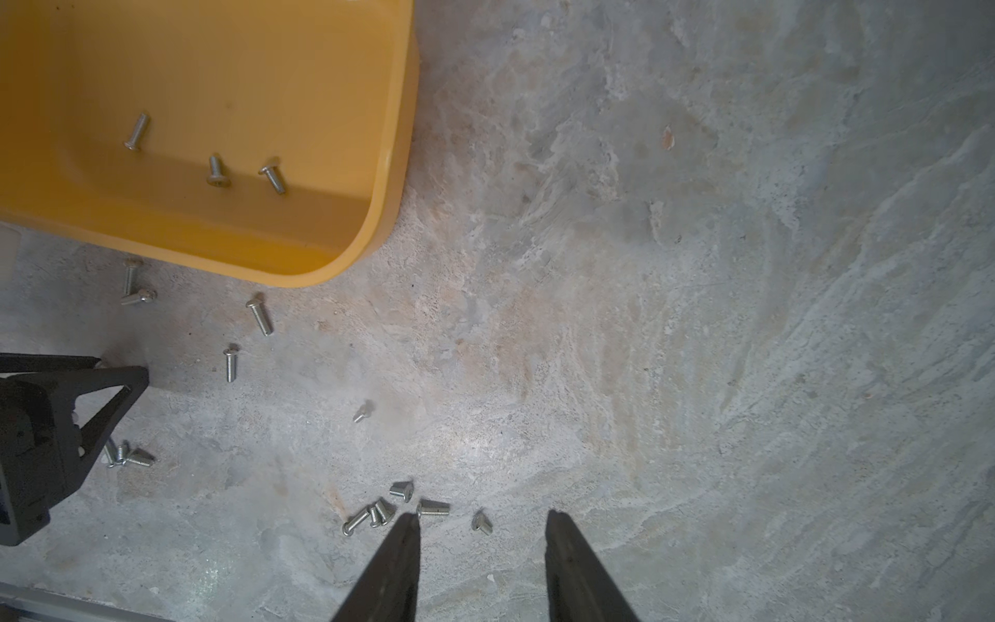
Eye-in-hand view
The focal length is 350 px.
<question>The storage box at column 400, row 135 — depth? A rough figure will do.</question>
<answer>169 millimeters.</answer>
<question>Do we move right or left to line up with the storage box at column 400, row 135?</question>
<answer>Left.</answer>
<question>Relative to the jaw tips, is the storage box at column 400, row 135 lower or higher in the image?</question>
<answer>Higher.</answer>
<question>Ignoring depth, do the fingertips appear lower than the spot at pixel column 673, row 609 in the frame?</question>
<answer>No.</answer>
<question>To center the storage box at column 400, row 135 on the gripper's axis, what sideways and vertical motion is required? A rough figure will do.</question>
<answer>Left by 41 millimeters, up by 91 millimeters.</answer>
